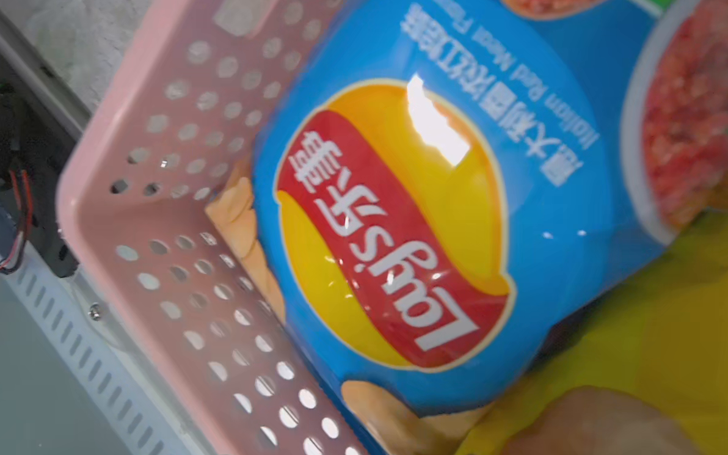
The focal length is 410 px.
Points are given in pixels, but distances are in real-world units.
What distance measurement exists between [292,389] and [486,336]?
90 millimetres

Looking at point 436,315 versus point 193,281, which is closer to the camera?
point 436,315

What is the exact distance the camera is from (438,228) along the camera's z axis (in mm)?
112

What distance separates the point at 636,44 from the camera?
91mm

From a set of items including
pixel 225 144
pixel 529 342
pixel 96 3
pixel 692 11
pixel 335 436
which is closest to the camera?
pixel 692 11

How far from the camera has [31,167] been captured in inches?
10.35

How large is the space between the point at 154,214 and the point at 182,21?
0.259ft

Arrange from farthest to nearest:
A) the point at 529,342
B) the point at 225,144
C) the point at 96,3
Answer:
the point at 96,3 > the point at 225,144 > the point at 529,342

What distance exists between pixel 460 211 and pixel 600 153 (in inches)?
1.32

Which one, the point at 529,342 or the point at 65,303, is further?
the point at 65,303

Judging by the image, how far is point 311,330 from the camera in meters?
0.143

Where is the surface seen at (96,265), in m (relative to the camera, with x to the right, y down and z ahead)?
(-0.101, 0.013, 0.151)

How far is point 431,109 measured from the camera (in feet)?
0.349

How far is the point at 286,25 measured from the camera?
16.9 centimetres

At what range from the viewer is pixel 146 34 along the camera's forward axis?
0.138 meters

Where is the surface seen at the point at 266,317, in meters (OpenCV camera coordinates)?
(-0.045, 0.039, 0.186)

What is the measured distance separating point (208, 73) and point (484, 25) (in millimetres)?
107

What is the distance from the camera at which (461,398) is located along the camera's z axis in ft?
0.412

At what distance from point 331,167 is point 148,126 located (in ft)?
0.264

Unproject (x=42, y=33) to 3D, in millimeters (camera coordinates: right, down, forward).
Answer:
(-221, -124, 278)

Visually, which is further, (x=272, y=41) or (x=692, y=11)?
(x=272, y=41)

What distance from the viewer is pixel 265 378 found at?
0.539 feet

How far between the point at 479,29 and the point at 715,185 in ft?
0.212
